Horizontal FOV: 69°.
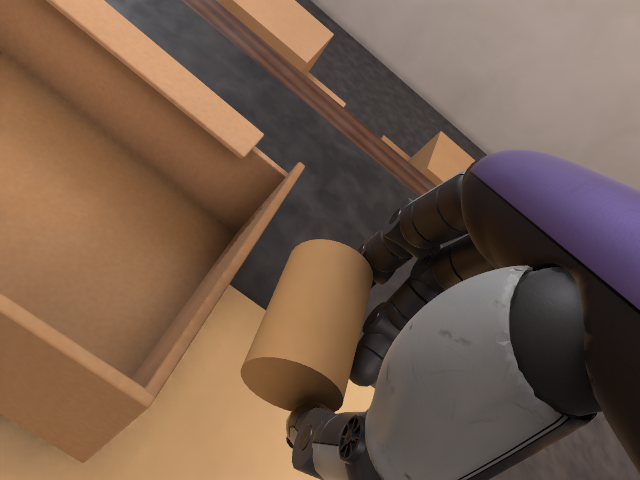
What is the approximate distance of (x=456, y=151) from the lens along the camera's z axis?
5.334ft

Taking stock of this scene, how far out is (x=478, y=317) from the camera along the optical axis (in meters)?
0.125

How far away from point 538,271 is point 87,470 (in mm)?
357

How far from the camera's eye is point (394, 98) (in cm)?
233.8

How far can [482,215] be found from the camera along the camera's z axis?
0.568 feet

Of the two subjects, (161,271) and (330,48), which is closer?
(161,271)

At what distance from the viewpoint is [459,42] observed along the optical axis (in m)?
2.242

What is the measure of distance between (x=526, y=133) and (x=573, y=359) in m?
2.585

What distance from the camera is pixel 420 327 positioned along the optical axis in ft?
0.460

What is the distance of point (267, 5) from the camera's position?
1.421m

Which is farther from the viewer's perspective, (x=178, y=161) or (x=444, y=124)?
(x=444, y=124)

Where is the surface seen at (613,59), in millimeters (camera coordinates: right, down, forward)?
(1297, -798, 2059)

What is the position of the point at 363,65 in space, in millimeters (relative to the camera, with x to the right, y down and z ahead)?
(218, -873, 2332)

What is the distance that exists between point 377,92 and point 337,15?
0.468 meters

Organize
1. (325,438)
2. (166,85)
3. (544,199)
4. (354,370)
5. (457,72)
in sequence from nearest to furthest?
(544,199) → (325,438) → (354,370) → (166,85) → (457,72)

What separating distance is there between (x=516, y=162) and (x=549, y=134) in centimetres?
251.4

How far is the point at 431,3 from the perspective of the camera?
217.3cm

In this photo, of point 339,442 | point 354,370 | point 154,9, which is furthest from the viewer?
point 154,9

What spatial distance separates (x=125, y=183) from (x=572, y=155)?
2483mm

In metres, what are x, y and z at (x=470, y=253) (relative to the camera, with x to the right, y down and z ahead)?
(0.082, 0.007, 0.253)

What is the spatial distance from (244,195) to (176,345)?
0.236m

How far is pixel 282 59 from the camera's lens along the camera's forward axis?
0.730 meters

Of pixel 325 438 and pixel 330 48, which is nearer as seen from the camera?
pixel 325 438
